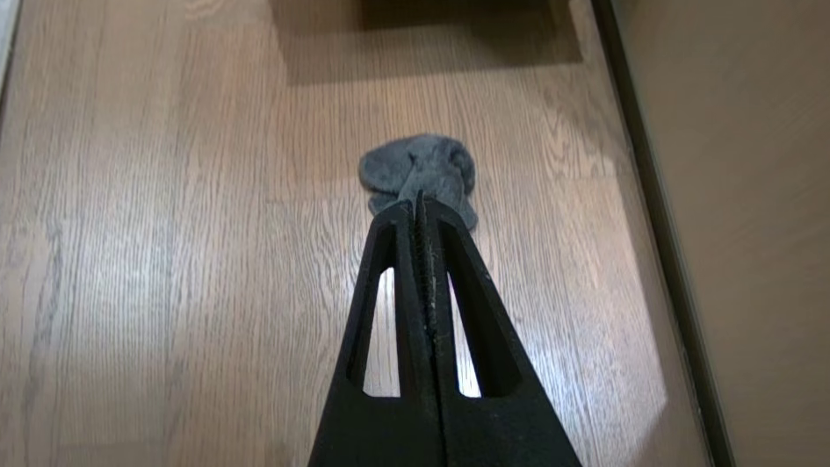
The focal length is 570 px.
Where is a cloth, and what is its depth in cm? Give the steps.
Position in the image: (415, 168)
Endpoints: (359, 169), (474, 185)
Span in the image = √((474 - 359)² + (185 - 169)²) = 116 px
Actual span ≈ 15.1 cm
Distance from the camera = focal length · actual span / span in the image = 570 · 15.1 / 116 = 74.2 cm
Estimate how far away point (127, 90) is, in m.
0.827
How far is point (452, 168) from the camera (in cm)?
68.7
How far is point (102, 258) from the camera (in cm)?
73.7
